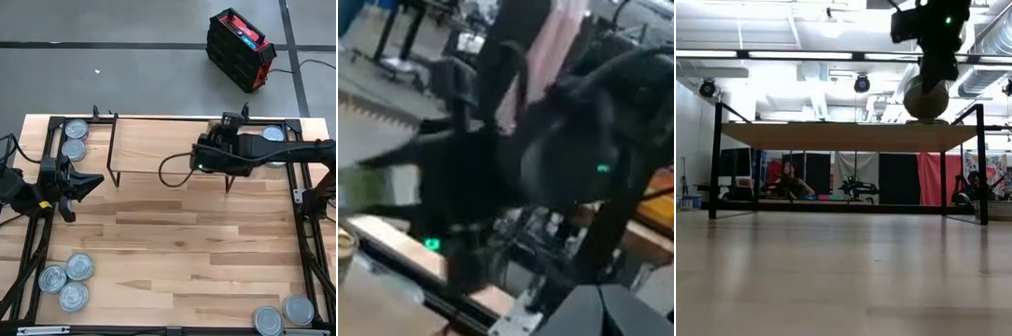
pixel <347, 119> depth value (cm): 441
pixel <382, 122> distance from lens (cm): 473
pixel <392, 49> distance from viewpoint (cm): 547
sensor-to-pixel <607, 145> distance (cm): 34
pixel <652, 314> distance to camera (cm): 9
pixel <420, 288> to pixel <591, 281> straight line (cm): 27
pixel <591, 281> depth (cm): 72
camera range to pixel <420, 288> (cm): 84
